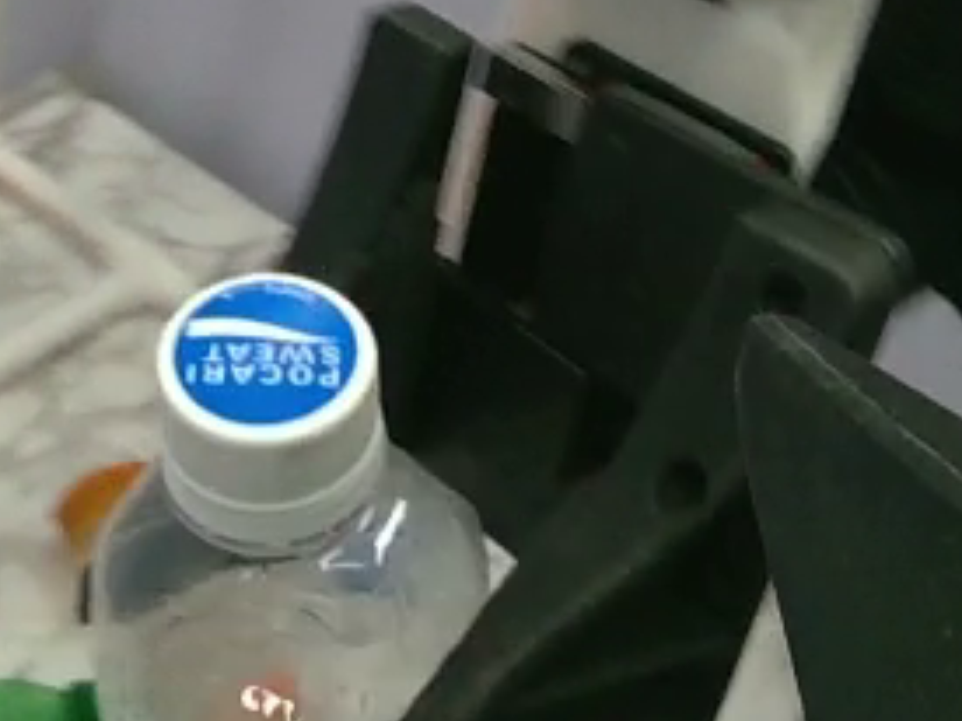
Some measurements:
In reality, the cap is 0.03 meters wide.
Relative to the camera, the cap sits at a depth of 0.17 meters.
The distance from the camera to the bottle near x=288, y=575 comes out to 0.19 meters.
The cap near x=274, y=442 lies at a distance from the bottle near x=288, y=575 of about 0.03 meters.
